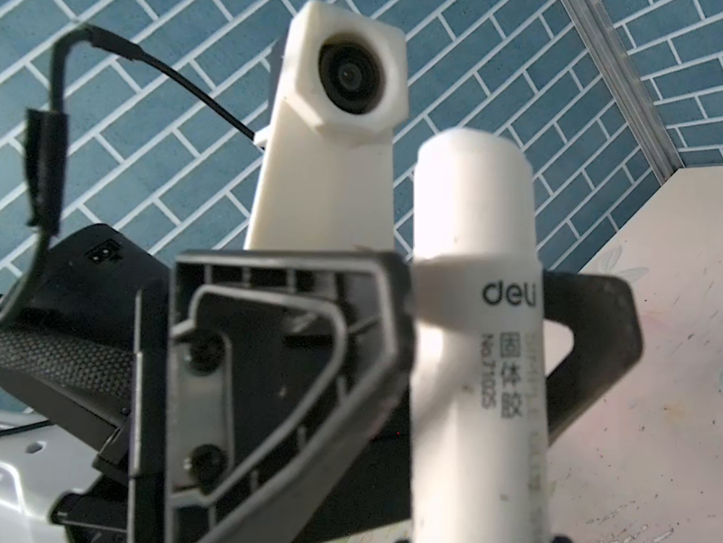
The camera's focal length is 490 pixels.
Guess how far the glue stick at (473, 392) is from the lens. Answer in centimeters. approx. 7.6 cm
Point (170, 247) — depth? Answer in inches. approx. 25.5 in
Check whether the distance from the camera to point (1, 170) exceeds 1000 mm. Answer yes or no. no
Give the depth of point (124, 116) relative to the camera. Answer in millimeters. approx. 623 mm
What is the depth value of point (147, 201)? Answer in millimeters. approx. 637 mm
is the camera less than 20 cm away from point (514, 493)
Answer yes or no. yes
